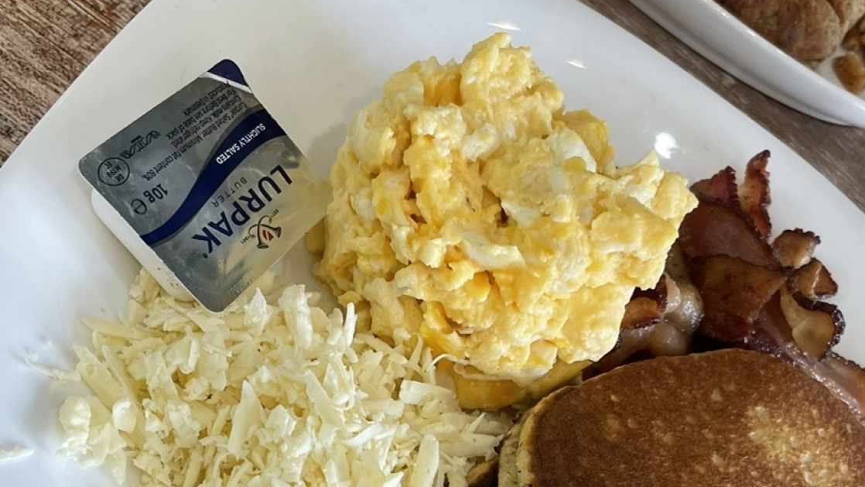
Could you tell me whether the lurpak butter packet seen at (206, 188) would fit into a gap 81 millimetres wide? Yes or no? -> Yes.
What's the grasp width for the fluffy scrambled egg seen at (494, 218)? -> About 77 millimetres.
The fluffy scrambled egg seen at (494, 218) from the lurpak butter packet seen at (206, 188), distance? -> About 69 millimetres.
What distance is the lurpak butter packet seen at (206, 188) from the camera at? -> About 335 millimetres.
The shredded white cheese seen at (272, 458) is how far from the camera? -> About 326 millimetres.
